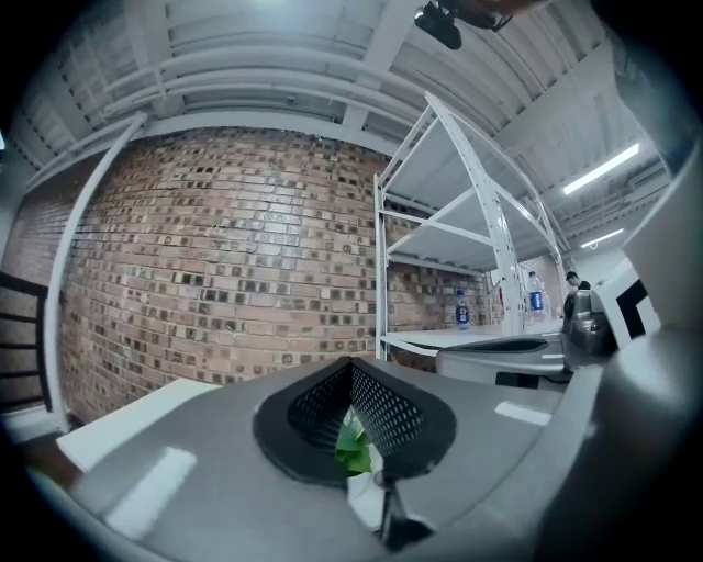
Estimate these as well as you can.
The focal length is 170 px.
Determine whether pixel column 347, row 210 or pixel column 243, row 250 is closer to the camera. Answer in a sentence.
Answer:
Comparing pixel column 347, row 210 and pixel column 243, row 250, the smaller distance from the camera belongs to pixel column 243, row 250.
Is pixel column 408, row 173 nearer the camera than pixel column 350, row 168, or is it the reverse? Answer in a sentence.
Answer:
Between pixel column 350, row 168 and pixel column 408, row 173, the nearer to the camera turns out to be pixel column 408, row 173.
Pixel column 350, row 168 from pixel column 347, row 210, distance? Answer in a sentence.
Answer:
The segment joining pixel column 350, row 168 and pixel column 347, row 210 has a length of 365 millimetres.
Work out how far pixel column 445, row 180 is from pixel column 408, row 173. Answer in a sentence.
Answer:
The straight-line distance between pixel column 445, row 180 and pixel column 408, row 173 is 242 millimetres.
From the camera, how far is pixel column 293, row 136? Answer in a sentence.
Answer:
Measured from the camera, pixel column 293, row 136 is 934 millimetres away.
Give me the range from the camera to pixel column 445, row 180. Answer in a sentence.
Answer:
Pixel column 445, row 180 has a depth from the camera of 832 millimetres.
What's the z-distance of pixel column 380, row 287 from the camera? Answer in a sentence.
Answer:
Seen from the camera, pixel column 380, row 287 lies at a depth of 805 millimetres.
